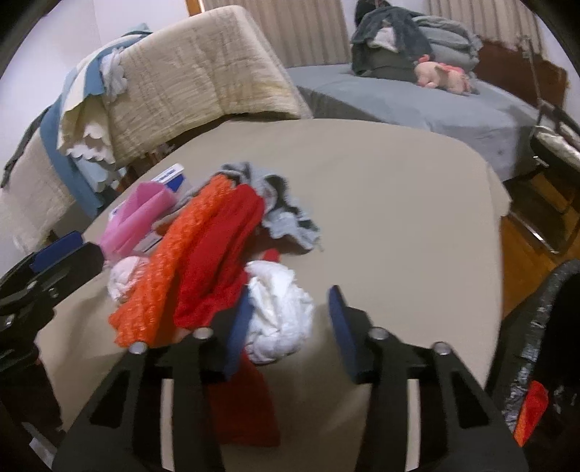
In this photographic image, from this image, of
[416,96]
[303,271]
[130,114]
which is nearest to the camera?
[303,271]

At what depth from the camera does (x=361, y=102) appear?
24.21 inches

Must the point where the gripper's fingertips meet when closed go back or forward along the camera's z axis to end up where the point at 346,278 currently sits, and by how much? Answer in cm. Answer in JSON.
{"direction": "forward", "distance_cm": 2.2}

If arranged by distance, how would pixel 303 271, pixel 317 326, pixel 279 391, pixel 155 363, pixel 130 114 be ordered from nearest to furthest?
pixel 155 363 → pixel 279 391 → pixel 317 326 → pixel 303 271 → pixel 130 114

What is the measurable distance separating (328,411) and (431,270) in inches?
4.67

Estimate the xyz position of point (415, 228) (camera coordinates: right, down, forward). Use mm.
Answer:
(105, -8, 167)

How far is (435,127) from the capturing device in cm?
44.7

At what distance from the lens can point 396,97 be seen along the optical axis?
55.7 centimetres

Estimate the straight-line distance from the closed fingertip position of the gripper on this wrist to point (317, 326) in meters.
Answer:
0.024

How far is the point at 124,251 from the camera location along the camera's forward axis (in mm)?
147

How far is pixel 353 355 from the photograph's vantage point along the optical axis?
0.235 ft

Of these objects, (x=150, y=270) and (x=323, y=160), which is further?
(x=323, y=160)

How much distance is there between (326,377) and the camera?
0.357 feet

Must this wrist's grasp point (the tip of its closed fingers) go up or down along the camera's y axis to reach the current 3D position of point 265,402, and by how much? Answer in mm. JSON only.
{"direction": "down", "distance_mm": 52}

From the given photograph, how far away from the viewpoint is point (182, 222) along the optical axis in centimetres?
13.6

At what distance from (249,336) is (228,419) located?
4.9 cm

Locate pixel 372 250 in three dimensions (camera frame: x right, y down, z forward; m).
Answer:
(0.062, 0.009, 0.162)

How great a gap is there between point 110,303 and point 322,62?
8.827ft

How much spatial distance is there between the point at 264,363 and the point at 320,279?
6.9cm

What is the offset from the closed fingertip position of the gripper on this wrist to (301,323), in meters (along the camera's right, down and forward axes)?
(0.004, 0.008, -0.019)

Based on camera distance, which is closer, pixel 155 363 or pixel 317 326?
pixel 155 363

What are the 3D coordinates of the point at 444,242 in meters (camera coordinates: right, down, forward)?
(0.126, 0.004, 0.152)

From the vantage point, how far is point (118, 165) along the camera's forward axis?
0.406m

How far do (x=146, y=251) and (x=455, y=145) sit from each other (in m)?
0.430

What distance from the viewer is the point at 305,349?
12.3 centimetres

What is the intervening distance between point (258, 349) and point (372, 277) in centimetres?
9.0

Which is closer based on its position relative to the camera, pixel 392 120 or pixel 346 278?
pixel 346 278
